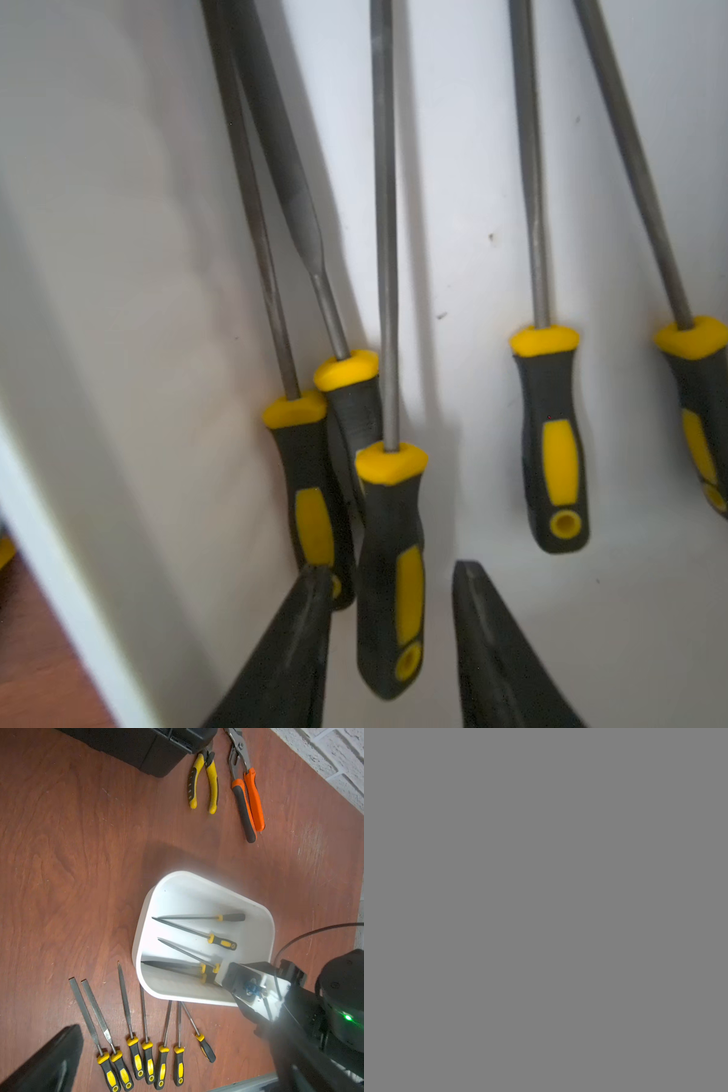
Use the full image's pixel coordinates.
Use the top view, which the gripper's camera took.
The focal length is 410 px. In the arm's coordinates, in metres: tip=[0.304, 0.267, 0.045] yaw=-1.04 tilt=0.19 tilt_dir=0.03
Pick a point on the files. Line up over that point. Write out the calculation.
Files: at (384, 252)
Spot straight below the gripper: (402, 592)
Offset right in the picture ≈ -0.003 m
Offset up in the picture ≈ 0.070 m
Picture right, in the arm's axes = (cos(yaw), sin(yaw)) = (cos(-1.04), sin(-1.04)) = (0.506, -0.862)
Picture up, in the arm's axes = (-sin(yaw), cos(yaw)) = (0.862, 0.506)
Move = offset right × picture right + offset up × picture up = -0.003 × (0.506, -0.862) + 0.070 × (0.862, 0.506) = (0.059, 0.038) m
Goal = tip + move = (0.304, 0.267) + (0.059, 0.038) = (0.363, 0.305) m
Distance to move = √(0.059² + 0.038²) = 0.070 m
Lined up before moving (within 0.02 m)? 0.070 ≥ 0.02, so no
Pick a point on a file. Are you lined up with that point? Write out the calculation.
File: at (384, 354)
Spot straight below the gripper: (402, 592)
Offset right in the picture ≈ -0.003 m
Offset up in the picture ≈ 0.048 m
Picture right, in the arm's axes = (cos(yaw), sin(yaw)) = (cos(-1.04), sin(-1.04)) = (0.506, -0.862)
Picture up, in the arm's axes = (-sin(yaw), cos(yaw)) = (0.862, 0.506)
Move = offset right × picture right + offset up × picture up = -0.003 × (0.506, -0.862) + 0.048 × (0.862, 0.506) = (0.040, 0.027) m
Goal = tip + move = (0.304, 0.267) + (0.040, 0.027) = (0.344, 0.294) m
Distance to move = √(0.040² + 0.027²) = 0.048 m
Lined up (within 0.02 m)? 0.048 ≥ 0.02, so no
